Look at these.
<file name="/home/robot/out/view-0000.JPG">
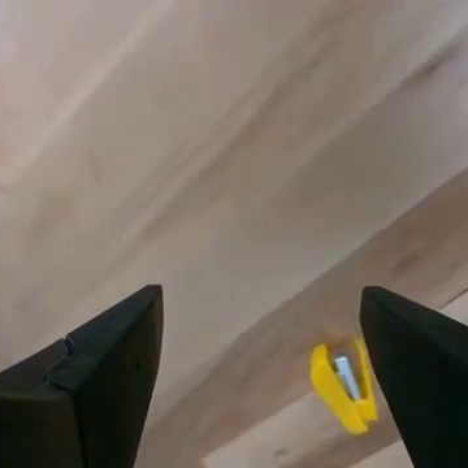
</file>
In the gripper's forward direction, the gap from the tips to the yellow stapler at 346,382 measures 0.061 m.
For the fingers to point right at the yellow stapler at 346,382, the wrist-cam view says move down.
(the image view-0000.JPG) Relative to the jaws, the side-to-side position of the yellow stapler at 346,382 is 0.046 m right.
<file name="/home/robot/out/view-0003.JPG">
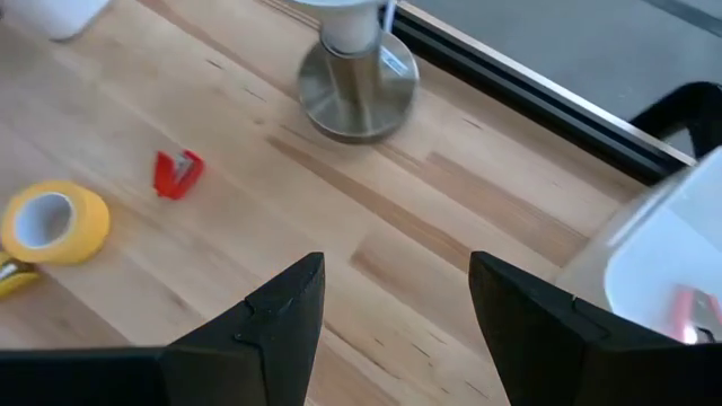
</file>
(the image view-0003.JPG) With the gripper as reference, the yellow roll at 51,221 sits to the left.
